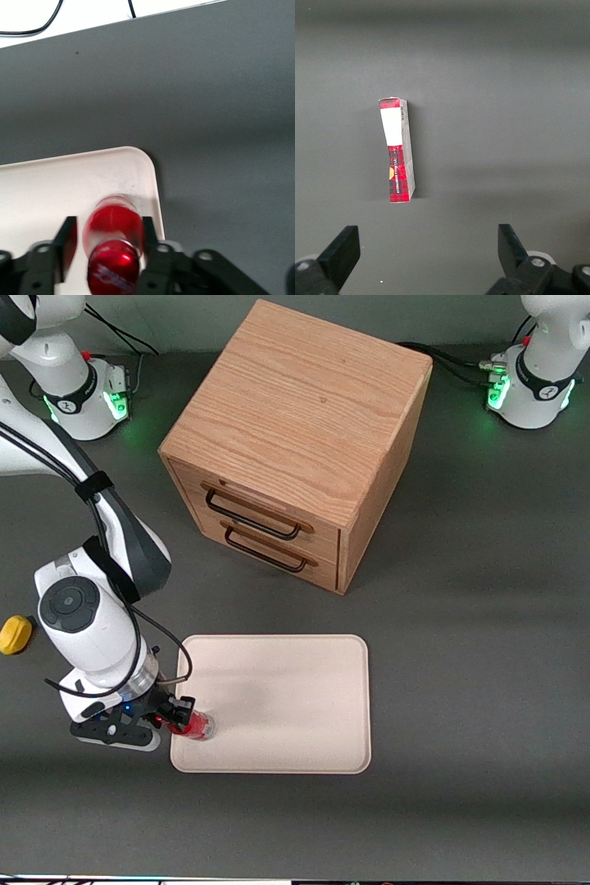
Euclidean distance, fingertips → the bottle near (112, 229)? About 1.7 cm.
